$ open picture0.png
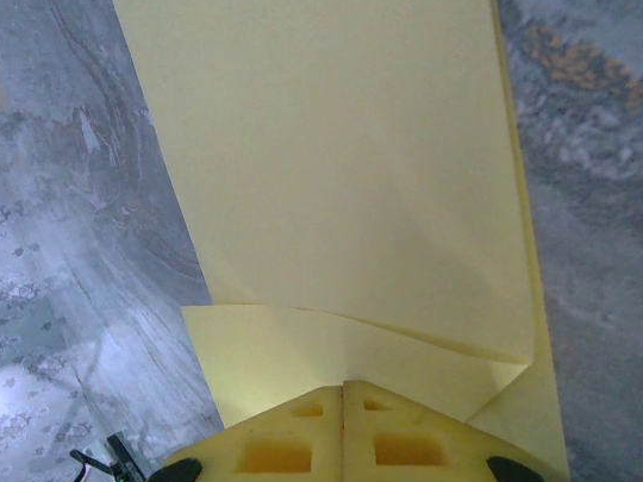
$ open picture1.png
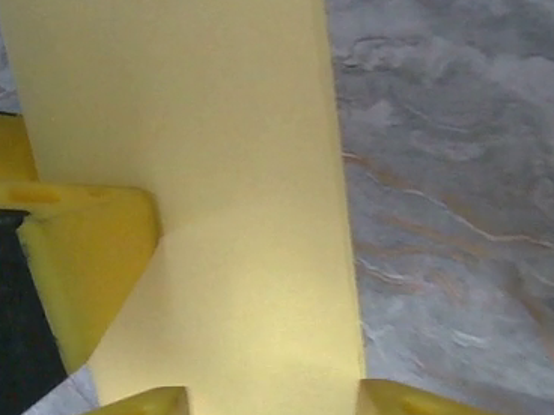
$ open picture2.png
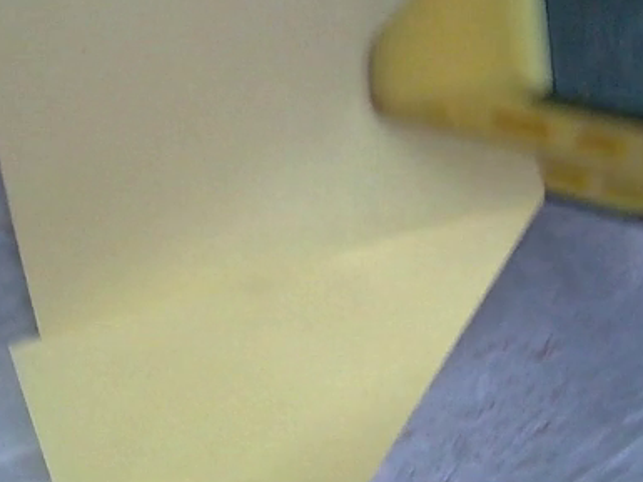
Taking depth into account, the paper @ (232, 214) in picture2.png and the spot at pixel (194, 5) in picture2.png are 1.7 inches apart.
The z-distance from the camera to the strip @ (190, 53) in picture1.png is 4.8 inches.
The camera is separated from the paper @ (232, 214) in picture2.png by 5.2 inches.
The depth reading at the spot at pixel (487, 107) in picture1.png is 3.7 inches.
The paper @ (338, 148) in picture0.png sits 2.9 inches from the camera.
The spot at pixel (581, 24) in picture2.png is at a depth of 3.8 inches.
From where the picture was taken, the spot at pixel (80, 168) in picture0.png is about 9.0 inches away.
